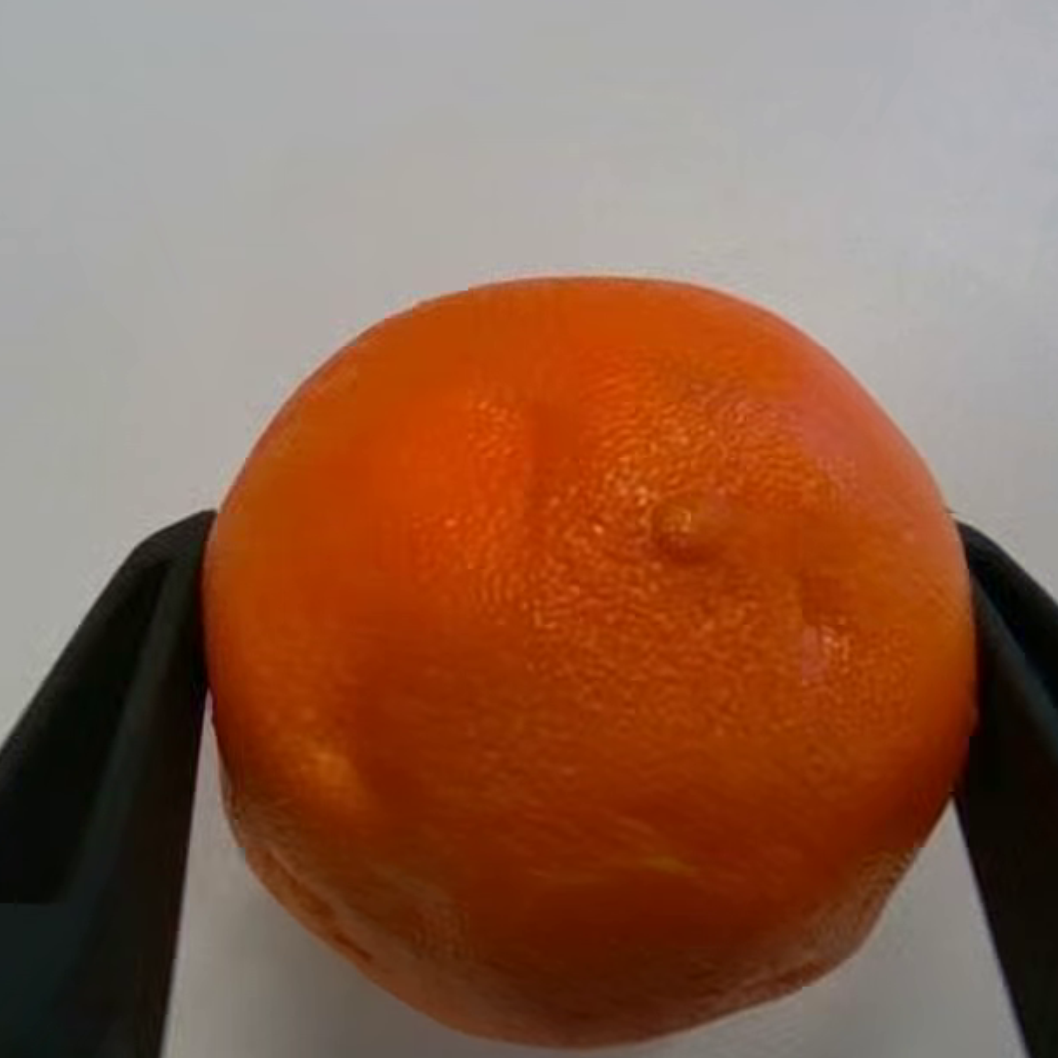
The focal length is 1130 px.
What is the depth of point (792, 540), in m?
0.081
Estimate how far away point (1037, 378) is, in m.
0.173
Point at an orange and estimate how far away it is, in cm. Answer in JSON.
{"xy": [587, 589], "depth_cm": 7.9}
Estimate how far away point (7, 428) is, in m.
0.166
